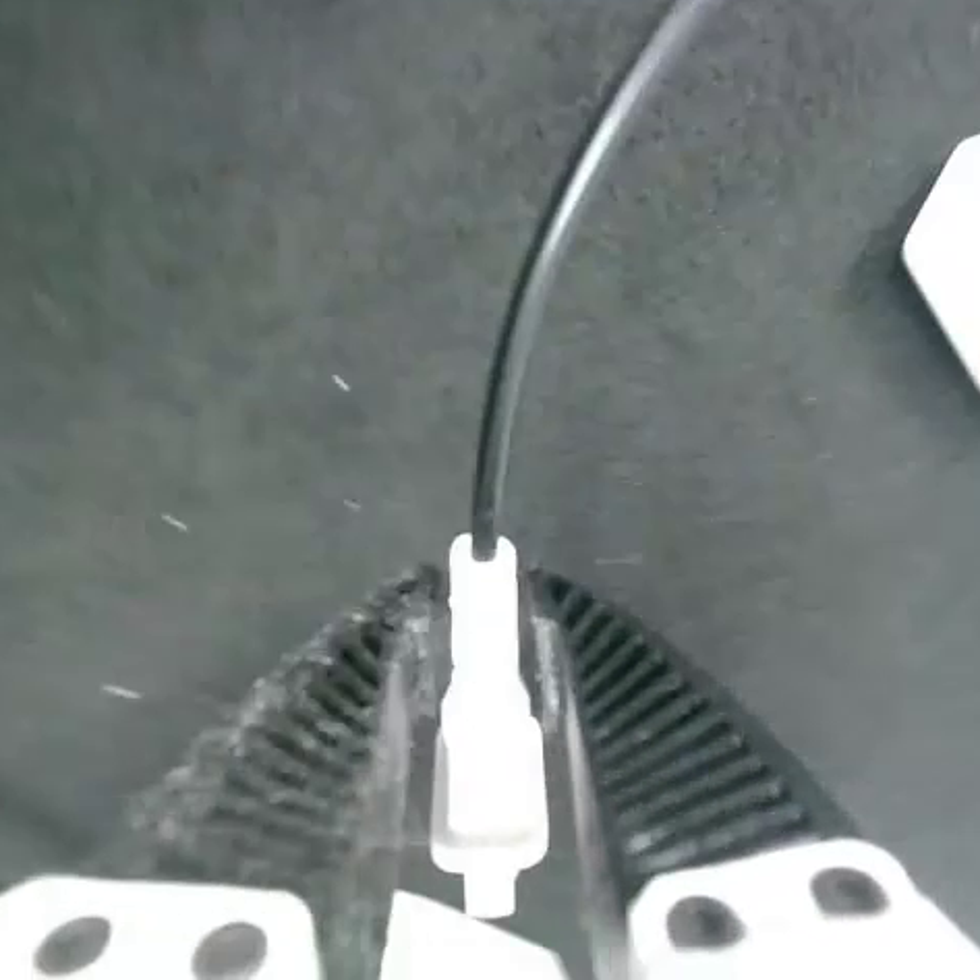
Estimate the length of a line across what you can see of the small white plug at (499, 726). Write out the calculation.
Physical size ≈ 1.3 cm
Endpoints: (440, 726), (539, 726)
Size in pixels = 539 - 440 = 99 px
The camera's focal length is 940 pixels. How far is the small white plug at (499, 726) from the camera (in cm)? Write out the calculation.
Depth = focal length * physical size / size in pixels = 940 * 1.3 / 99 = 12.3 cm
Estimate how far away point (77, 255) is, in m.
0.128
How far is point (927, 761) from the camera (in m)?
0.204
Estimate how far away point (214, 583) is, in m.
0.146
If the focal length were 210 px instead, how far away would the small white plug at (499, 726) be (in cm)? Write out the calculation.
Depth = focal length * physical size / size in pixels = 210 * 1.3 / 99 = 2.8 cm
